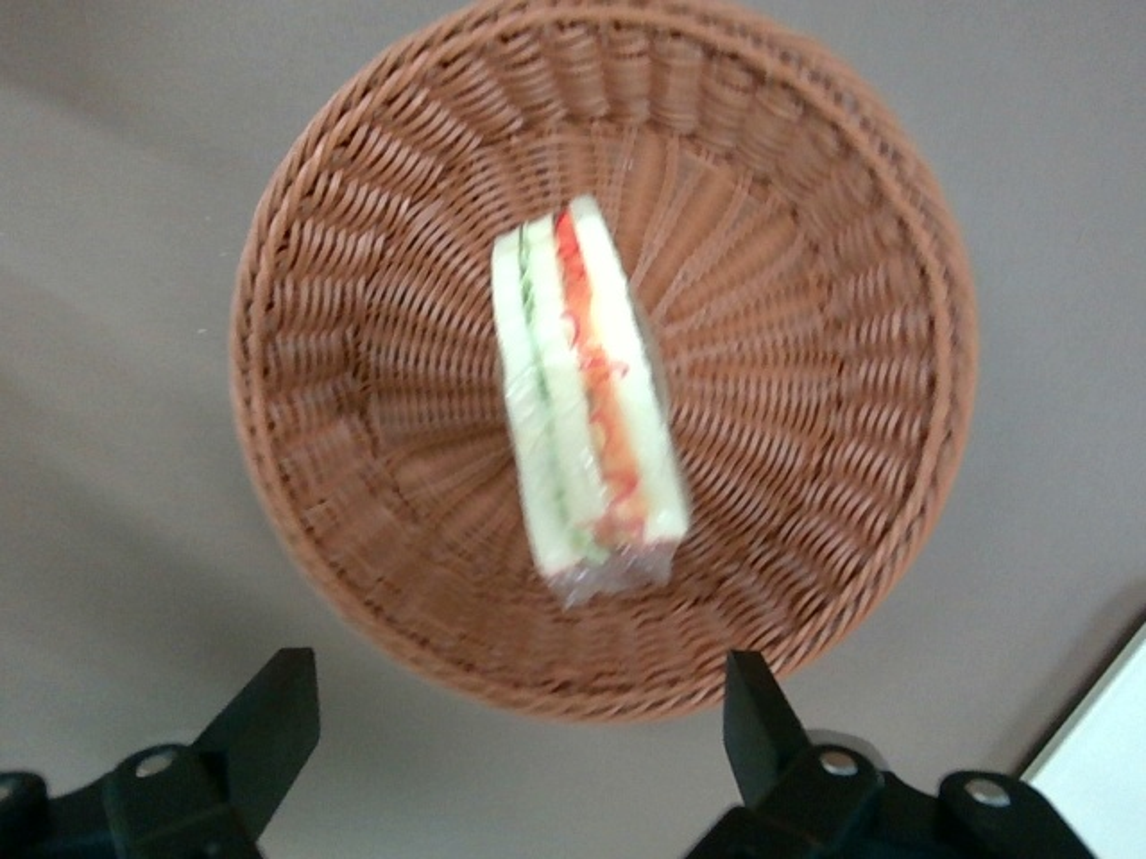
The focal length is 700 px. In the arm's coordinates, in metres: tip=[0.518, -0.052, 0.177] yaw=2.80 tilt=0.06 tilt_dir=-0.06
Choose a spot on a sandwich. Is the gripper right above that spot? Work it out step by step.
Sandwich: pixel (588, 403)
Spot straight below the gripper: (545, 588)
Offset right in the picture ≈ 0.012 m
Offset up in the picture ≈ 0.052 m
Picture right, in the arm's axes = (cos(yaw), sin(yaw)) = (cos(2.80), sin(2.80)) = (-0.942, 0.335)
Picture up, in the arm's axes = (-sin(yaw), cos(yaw)) = (-0.335, -0.942)
Move = offset right × picture right + offset up × picture up = 0.012 × (-0.942, 0.335) + 0.052 × (-0.335, -0.942) = (-0.029, -0.045) m
New position = tip + move = (0.518, -0.052) + (-0.029, -0.045) = (0.489, -0.097) m
Distance to move = √((-0.029)² + (-0.045)²) = 0.054 m
Lined up (within 0.02 m)? 0.054 ≥ 0.02, so no
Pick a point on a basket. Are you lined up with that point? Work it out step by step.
Basket: pixel (357, 271)
Spot straight below the gripper: (545, 588)
Offset right in the picture ≈ -0.092 m
Offset up in the picture ≈ 0.100 m
Picture right, in the arm's axes = (cos(yaw), sin(yaw)) = (cos(2.80), sin(2.80)) = (-0.942, 0.335)
Picture up, in the arm's axes = (-sin(yaw), cos(yaw)) = (-0.335, -0.942)
Move = offset right × picture right + offset up × picture up = -0.092 × (-0.942, 0.335) + 0.100 × (-0.335, -0.942) = (0.053, -0.125) m
New position = tip + move = (0.518, -0.052) + (0.053, -0.125) = (0.571, -0.177) m
Distance to move = √(0.053² + (-0.125)²) = 0.136 m
Lined up (within 0.02 m)? 0.136 ≥ 0.02, so no
